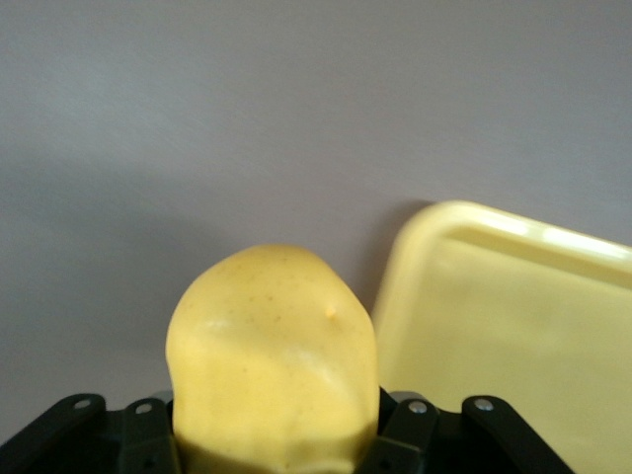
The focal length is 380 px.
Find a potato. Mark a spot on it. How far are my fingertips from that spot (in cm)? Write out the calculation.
Where the fingertips would meet: pixel (295, 385), depth ≈ 16.4 cm
Potato: pixel (273, 357), depth ≈ 10.3 cm
Ahead = object depth - fingertip depth = 10.3 - 16.4 = -6.1 cm
Right of the fingertips ≈ -0.2 cm
Down from the fingertips ≈ -3.1 cm
Distance = sqrt(ahead^2 + right^2 + down^2) = sqrt((-6.1)^2 + (-0.2)^2 + (-3.1)^2) = 6.8 cm
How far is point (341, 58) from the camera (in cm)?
23.0
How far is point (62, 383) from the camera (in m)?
0.26
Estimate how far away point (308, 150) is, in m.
0.24
